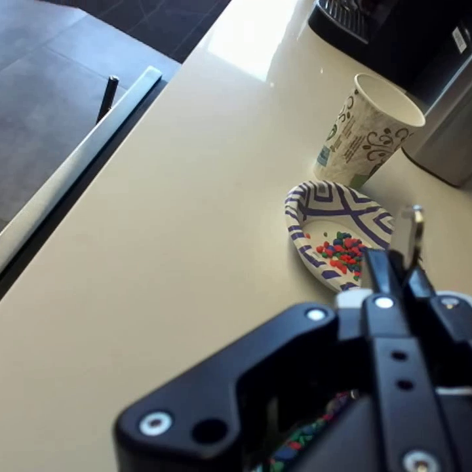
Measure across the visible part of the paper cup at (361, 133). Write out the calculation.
Actual span ≈ 7.0 cm
Edge pixels: (335, 121), (396, 149)
Apparent span = √((396 − 335)² + (149 − 121)²) = 67 px
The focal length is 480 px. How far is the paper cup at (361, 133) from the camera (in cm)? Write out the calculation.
Depth = focal length × actual span / apparent span = 480 × 7.0 / 67 = 50.1 cm
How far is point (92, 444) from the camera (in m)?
0.247
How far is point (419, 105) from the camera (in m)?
0.753
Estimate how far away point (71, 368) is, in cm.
26.8
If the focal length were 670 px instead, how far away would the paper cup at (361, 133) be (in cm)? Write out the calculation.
Depth = focal length × actual span / apparent span = 670 × 7.0 / 67 = 70.0 cm
